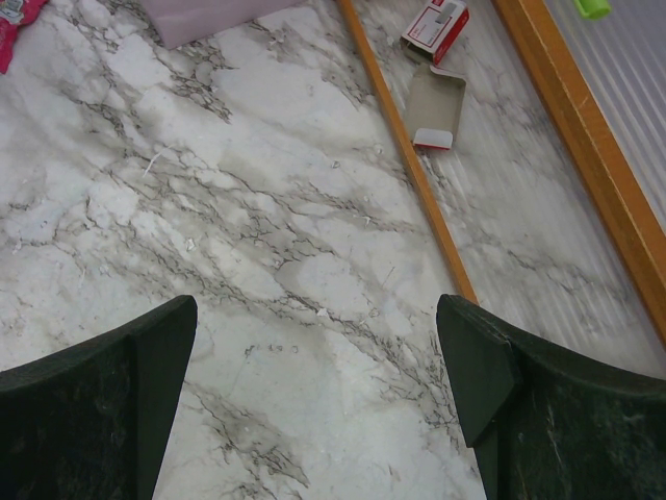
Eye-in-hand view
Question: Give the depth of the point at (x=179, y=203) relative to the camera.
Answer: 14 in

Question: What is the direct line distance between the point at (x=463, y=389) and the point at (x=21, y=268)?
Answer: 13 in

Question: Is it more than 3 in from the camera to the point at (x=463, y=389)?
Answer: yes

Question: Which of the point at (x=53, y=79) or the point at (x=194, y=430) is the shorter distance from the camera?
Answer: the point at (x=194, y=430)

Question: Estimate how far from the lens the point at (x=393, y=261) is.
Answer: 14 in

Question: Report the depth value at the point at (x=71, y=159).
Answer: 13 in

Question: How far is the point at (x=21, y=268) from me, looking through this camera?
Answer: 12 in

